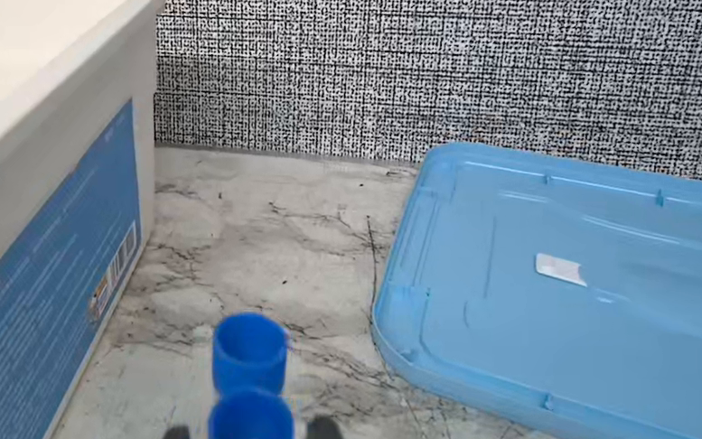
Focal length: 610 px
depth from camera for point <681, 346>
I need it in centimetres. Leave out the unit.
38.1
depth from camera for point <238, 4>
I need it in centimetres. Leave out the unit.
51.2
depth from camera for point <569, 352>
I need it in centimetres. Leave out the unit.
36.8
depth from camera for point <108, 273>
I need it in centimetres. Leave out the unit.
33.0
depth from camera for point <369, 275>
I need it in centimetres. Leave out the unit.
41.2
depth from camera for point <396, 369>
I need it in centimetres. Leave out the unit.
34.8
